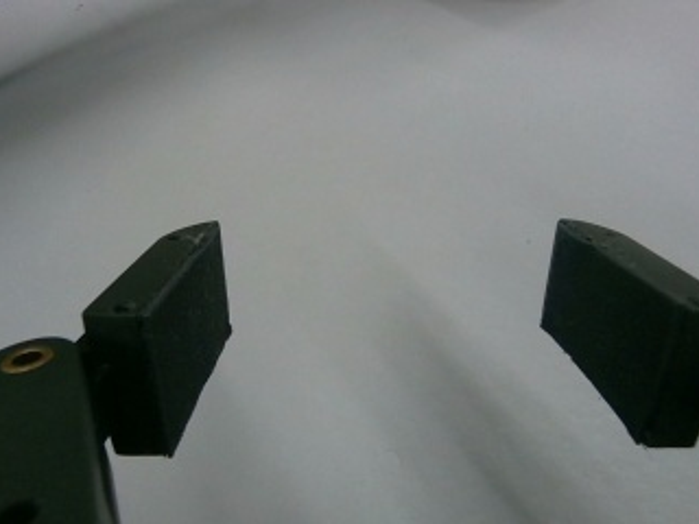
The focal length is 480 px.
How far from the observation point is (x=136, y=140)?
0.25 meters

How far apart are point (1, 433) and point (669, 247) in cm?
18.2

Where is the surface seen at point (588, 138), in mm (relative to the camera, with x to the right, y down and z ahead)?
(98, -50, 192)

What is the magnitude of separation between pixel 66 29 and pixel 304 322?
325 mm

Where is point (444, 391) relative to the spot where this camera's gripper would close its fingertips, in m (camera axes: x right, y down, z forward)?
(0.019, 0.033, 0.033)

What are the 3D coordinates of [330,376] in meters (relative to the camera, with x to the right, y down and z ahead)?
(-0.006, 0.038, 0.156)

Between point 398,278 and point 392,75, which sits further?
point 392,75

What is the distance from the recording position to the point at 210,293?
9.3 cm

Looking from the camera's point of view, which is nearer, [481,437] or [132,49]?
[481,437]

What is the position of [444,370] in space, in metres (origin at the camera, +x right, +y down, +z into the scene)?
(0.030, 0.034, 0.149)

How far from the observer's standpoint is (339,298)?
173 mm

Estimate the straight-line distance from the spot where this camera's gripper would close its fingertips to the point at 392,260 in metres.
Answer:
0.07

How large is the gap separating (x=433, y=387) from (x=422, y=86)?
0.15 meters

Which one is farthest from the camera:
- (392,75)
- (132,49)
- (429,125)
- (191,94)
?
(132,49)

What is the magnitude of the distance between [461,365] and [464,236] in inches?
2.00

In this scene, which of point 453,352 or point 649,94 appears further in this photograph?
point 649,94

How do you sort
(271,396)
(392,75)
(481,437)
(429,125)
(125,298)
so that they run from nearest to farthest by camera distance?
(125,298), (481,437), (271,396), (429,125), (392,75)

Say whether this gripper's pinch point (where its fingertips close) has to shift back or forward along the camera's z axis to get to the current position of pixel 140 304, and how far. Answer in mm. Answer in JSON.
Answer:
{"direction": "back", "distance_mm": 42}

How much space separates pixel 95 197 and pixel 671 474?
0.25 meters

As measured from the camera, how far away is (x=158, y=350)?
7.1 centimetres

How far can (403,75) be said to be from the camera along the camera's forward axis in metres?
0.24

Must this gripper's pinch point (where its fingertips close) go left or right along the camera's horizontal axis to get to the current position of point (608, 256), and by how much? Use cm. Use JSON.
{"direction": "right", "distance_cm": 3.7}

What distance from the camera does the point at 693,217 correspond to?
16.2cm

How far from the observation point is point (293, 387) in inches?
6.17

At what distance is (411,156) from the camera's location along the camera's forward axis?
20.6cm

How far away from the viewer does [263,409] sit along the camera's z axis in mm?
154
